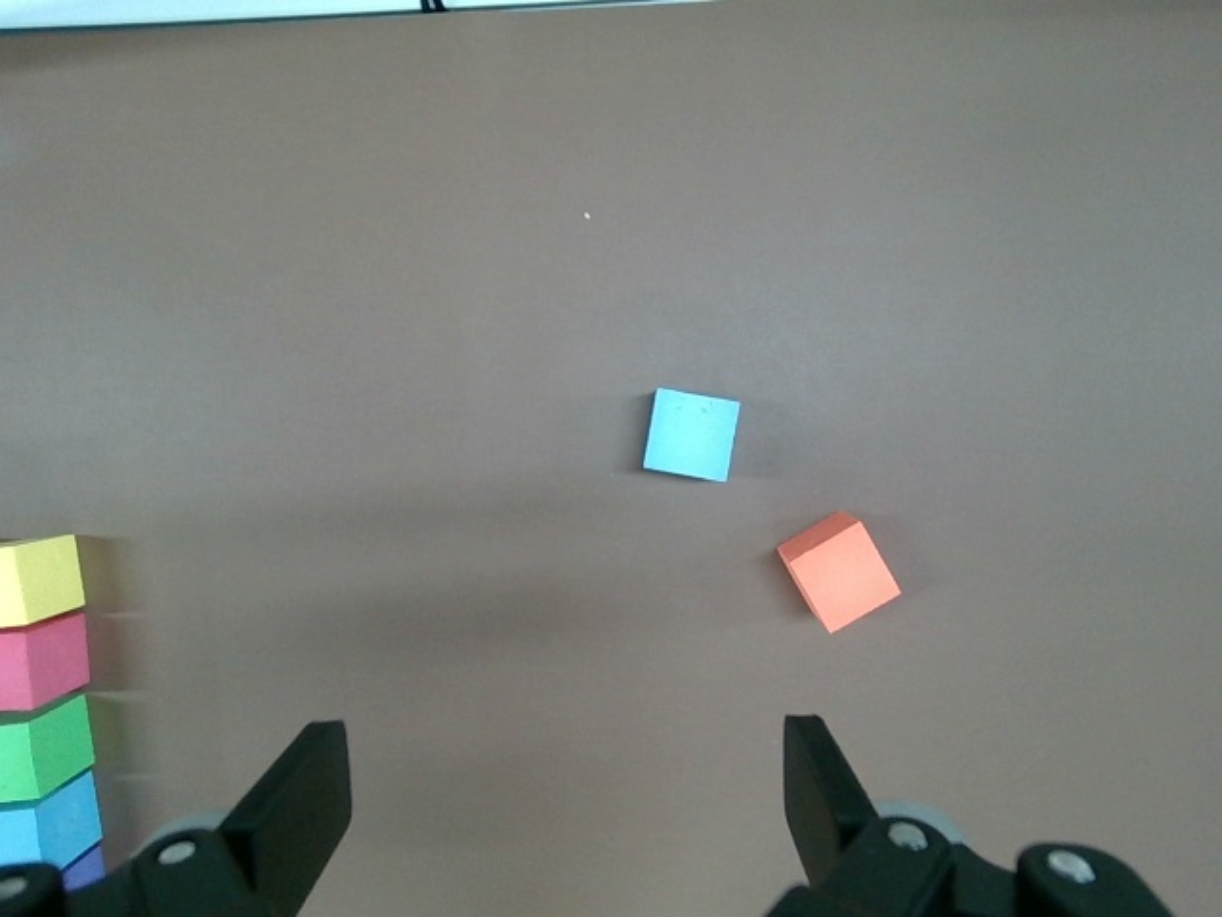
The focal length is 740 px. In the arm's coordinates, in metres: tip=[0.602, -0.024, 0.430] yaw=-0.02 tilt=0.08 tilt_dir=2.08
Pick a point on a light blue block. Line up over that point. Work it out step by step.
Light blue block: pixel (694, 428)
Spot straight below the gripper: (619, 510)
Offset right in the image: about 0.056 m
Offset up in the image: about 0.065 m
Image right, in the arm's axes = (cos(yaw), sin(yaw)) = (cos(-0.02), sin(-0.02)) = (1.000, -0.020)
Image up, in the arm's axes = (-sin(yaw), cos(yaw)) = (0.020, 1.000)
Move = offset right * image right + offset up * image up = 0.056 * (1.000, -0.020) + 0.065 * (0.020, 1.000) = (0.057, 0.064) m
Target = tip + move = (0.602, -0.024) + (0.057, 0.064) = (0.659, 0.040) m
Distance to move = sqrt(0.057^2 + 0.064^2) = 0.086 m
Lined up to begin with (within 0.02 m)? 0.086 >= 0.02, so no
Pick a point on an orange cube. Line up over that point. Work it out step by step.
Orange cube: pixel (833, 562)
Spot straight below the gripper: (619, 510)
Offset right in the image: about 0.157 m
Offset up in the image: about -0.034 m
Image right, in the arm's axes = (cos(yaw), sin(yaw)) = (cos(-0.02), sin(-0.02)) = (1.000, -0.020)
Image up, in the arm's axes = (-sin(yaw), cos(yaw)) = (0.020, 1.000)
Move = offset right * image right + offset up * image up = 0.157 * (1.000, -0.020) + (-0.034) * (0.020, 1.000) = (0.156, -0.037) m
Target = tip + move = (0.602, -0.024) + (0.156, -0.037) = (0.758, -0.061) m
Distance to move = sqrt(0.156^2 + (-0.037)^2) = 0.160 m
Lined up to begin with (within 0.02 m)? 0.160 >= 0.02, so no
